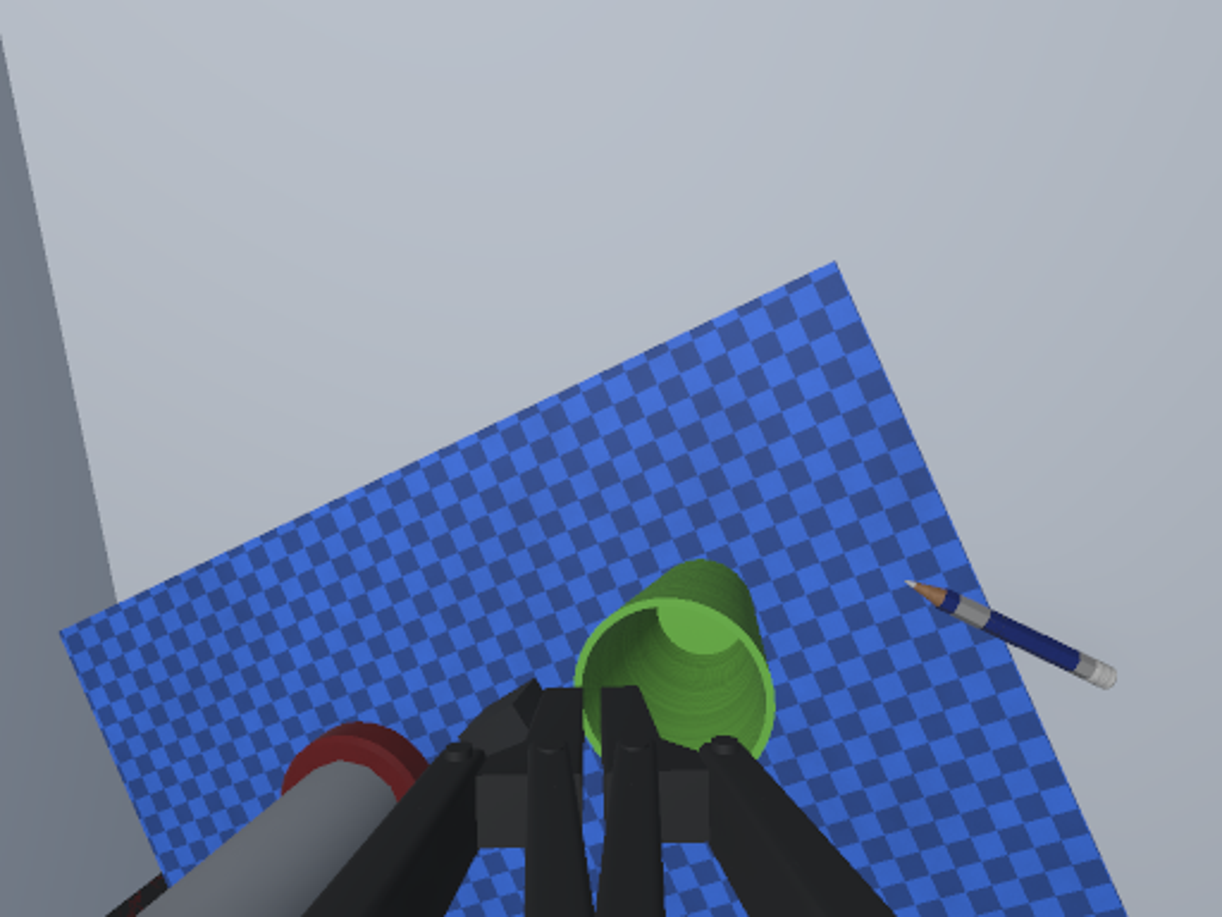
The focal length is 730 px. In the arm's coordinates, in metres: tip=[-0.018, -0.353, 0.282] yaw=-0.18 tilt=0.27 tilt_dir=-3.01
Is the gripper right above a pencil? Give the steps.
Pencil: at (1017, 636)
Where the gripper would land: (695, 535)
Error right in the image: about 0.144 m
Error up in the image: about -0.039 m
Image right, in the arm's axes = (cos(yaw), sin(yaw)) = (cos(-0.18), sin(-0.18)) = (0.984, -0.179)
Image up, in the arm's axes = (-sin(yaw), cos(yaw)) = (0.179, 0.984)
Move = error right * image right + error up * image up = 0.144 * (0.984, -0.179) + (-0.039) * (0.179, 0.984) = (0.135, -0.064) m
Goal = tip + move = (-0.018, -0.353) + (0.135, -0.064) = (0.117, -0.417) m
Length of the move = sqrt(0.135^2 + (-0.064)^2) = 0.149 m
Lined up (within 0.02 m)? 0.149 >= 0.02, so no
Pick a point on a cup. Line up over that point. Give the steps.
Cup: at (686, 660)
Where the gripper would land: (695, 535)
Error right in the image: about -0.002 m
Error up in the image: about -0.059 m
Image right, in the arm's axes = (cos(yaw), sin(yaw)) = (cos(-0.18), sin(-0.18)) = (0.984, -0.179)
Image up, in the arm's axes = (-sin(yaw), cos(yaw)) = (0.179, 0.984)
Move = error right * image right + error up * image up = -0.002 * (0.984, -0.179) + (-0.059) * (0.179, 0.984) = (-0.013, -0.058) m
Goal = tip + move = (-0.018, -0.353) + (-0.013, -0.058) = (-0.031, -0.411) m
Length of the move = sqrt((-0.013)^2 + (-0.058)^2) = 0.059 m
Lined up before moving (within 0.02 m)? 0.059 >= 0.02, so no
